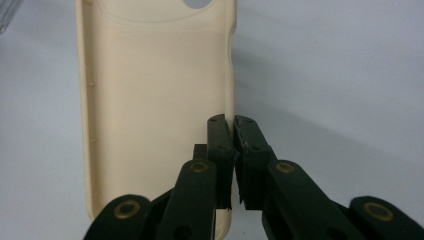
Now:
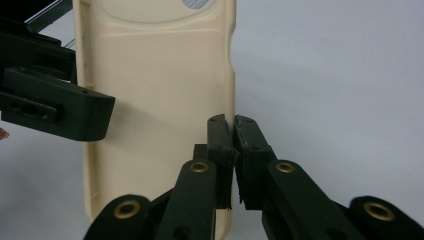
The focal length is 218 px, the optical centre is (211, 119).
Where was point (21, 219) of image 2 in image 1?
out of view
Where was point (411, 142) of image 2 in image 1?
[335, 59]
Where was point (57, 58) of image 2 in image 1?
moved
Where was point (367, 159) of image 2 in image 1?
[286, 83]
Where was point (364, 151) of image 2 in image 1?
[285, 74]
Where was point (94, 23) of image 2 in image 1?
moved
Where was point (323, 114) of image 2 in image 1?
[249, 31]
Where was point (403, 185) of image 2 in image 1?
[314, 108]
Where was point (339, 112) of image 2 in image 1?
[267, 27]
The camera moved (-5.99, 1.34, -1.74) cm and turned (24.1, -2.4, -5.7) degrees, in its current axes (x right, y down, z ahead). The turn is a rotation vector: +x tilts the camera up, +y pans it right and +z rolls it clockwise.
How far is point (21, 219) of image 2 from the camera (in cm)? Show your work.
Match in image 1: out of view, so can't triangulate
Estimated depth ≈ 19.4 cm
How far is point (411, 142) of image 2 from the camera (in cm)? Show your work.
Match in image 1: (335, 59)
Lens distortion: small
Without the rotation = (335, 59) rotated by (-24.1, 2.4, 5.7) degrees = (346, 165)
Shift in x = 346 - 411 = -65 px
Pixels from centre = 346 - 211 = 135 px
Depth = (focal length · move right - pixels from centre · move ahead) / shift = (218 · (-5.99) - 135 · (-1.74)) / (-65) = (-1305.82 - (-234.9)) / (-65) = -1070.92 / (-65) = 16.5 cm
